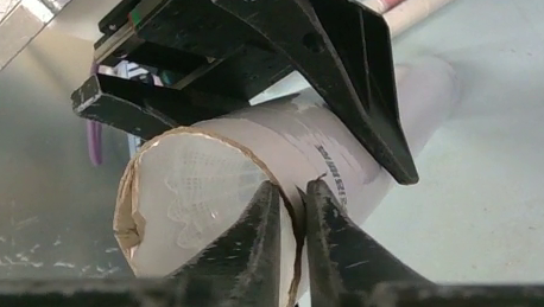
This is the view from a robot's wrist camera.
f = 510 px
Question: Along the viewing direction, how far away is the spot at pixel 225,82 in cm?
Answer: 24.6 cm.

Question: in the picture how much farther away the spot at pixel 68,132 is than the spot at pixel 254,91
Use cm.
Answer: 31.5 cm.

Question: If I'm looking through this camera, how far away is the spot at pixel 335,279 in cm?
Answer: 7.9 cm.

